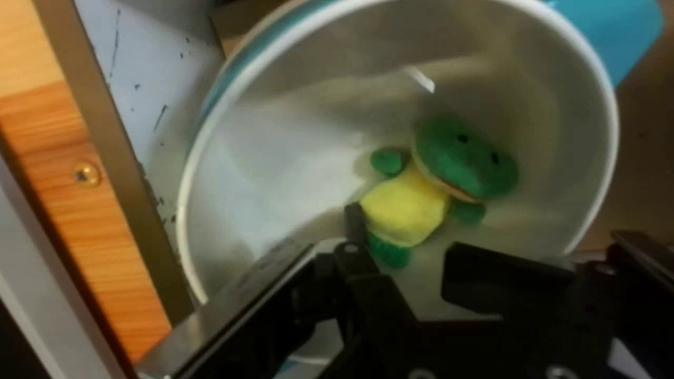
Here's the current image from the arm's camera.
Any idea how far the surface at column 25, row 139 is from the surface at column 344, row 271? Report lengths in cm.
9 centimetres

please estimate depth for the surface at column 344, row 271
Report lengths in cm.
11 centimetres

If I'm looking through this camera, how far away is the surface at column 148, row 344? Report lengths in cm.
12 centimetres

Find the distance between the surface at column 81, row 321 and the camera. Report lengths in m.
0.12 metres

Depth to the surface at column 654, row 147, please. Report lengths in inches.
6 inches

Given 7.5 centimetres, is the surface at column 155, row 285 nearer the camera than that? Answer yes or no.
no

